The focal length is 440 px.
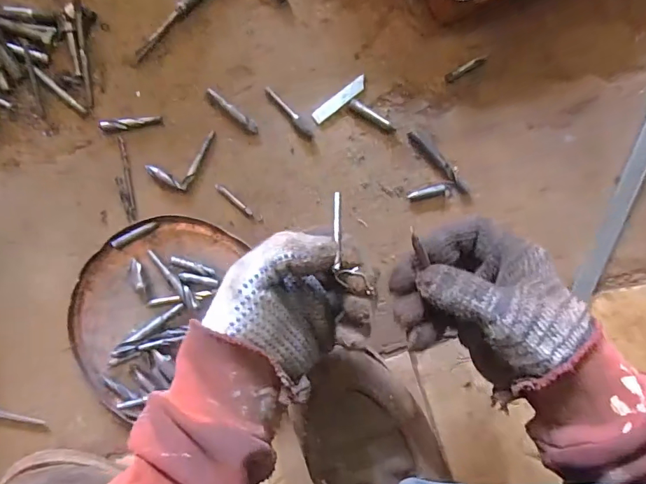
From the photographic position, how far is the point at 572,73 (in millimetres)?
460

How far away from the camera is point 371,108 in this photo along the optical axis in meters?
0.44

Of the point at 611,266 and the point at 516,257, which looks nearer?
the point at 516,257

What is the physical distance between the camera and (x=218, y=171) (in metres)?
0.42

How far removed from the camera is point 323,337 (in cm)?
32.9

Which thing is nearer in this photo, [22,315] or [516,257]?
[516,257]

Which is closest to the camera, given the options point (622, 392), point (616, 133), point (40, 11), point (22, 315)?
point (622, 392)

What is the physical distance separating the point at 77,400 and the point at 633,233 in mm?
578

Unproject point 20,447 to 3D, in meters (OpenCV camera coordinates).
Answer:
(-0.300, 0.204, 0.412)

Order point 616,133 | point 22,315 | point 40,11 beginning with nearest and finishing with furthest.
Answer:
point 40,11 < point 22,315 < point 616,133

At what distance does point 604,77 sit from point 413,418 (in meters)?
0.38

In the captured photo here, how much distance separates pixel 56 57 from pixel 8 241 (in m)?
0.18

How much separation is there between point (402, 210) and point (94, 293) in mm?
313

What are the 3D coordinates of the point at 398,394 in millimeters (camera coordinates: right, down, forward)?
(68, 141, 422)

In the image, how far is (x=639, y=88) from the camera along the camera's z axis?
466 mm

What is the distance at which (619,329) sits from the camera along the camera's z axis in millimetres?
490

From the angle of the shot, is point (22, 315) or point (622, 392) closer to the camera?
point (622, 392)

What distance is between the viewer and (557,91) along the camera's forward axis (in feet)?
1.51

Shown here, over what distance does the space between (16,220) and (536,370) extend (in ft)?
1.51

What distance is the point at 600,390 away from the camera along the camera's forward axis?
1.013 feet

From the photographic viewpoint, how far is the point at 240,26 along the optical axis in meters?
0.41

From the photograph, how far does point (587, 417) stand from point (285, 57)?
377mm

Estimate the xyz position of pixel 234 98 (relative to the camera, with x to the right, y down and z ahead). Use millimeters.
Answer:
(-87, -140, 422)
